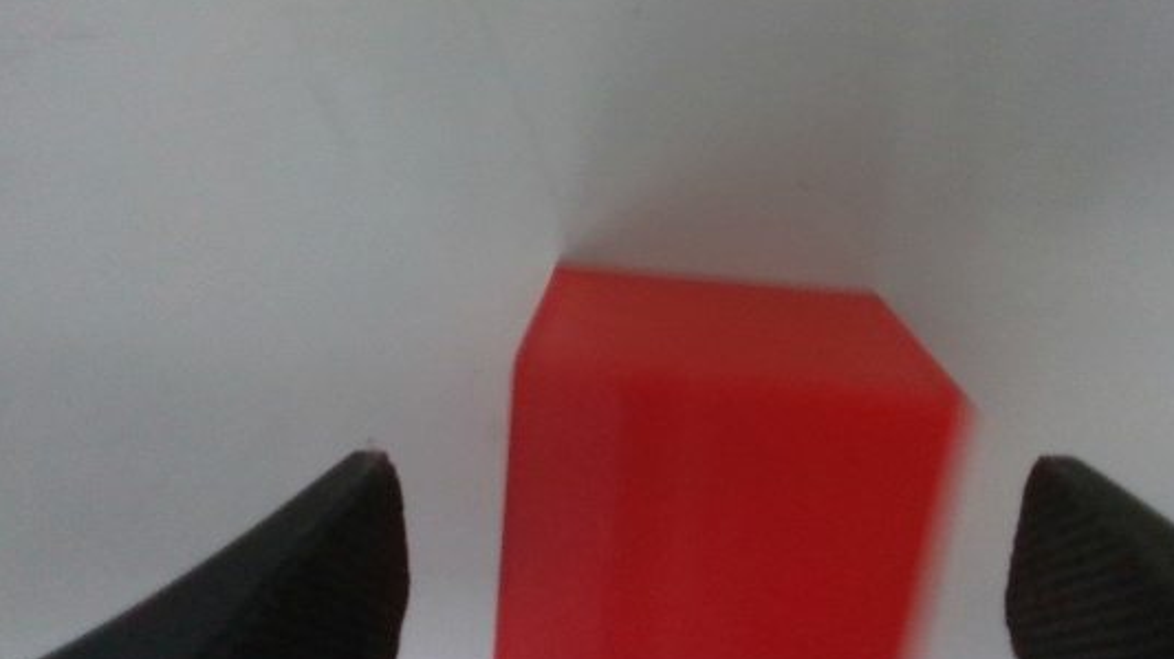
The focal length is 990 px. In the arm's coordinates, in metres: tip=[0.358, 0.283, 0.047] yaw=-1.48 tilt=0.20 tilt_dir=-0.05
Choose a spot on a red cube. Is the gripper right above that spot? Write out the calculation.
Red cube: pixel (730, 463)
Where the gripper would land: (696, 549)
Gap right in the picture: about 0.003 m
Gap up in the picture: about 0.012 m
Picture right, in the arm's axes = (cos(yaw), sin(yaw)) = (cos(-1.48), sin(-1.48)) = (0.091, -0.996)
Picture up, in the arm's axes = (-sin(yaw), cos(yaw)) = (0.996, 0.091)
Move = gap right * picture right + gap up * picture up = 0.003 * (0.091, -0.996) + 0.012 * (0.996, 0.091) = (0.012, -0.002) m
Target = tip + move = (0.358, 0.283) + (0.012, -0.002) = (0.370, 0.281) m
Distance to move = sqrt(0.012^2 + (-0.002)^2) = 0.012 m
Lined up (within 0.02 m)? 0.012 < 0.02, so yes
